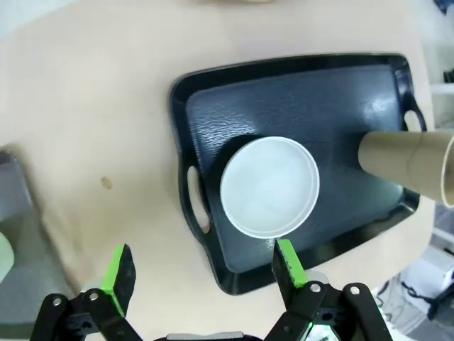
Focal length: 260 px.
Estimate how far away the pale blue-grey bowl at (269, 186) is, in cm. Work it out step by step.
Actual size ~ 11.2 cm
Edge pixels: (269, 136), (269, 238)
Apparent size = 238 - 136 = 102 px
Depth = focal length * actual size / apparent size = 260 * 11.2 / 102 = 28.5 cm
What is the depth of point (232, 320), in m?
0.368
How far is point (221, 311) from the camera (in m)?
0.360
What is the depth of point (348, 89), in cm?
32.8
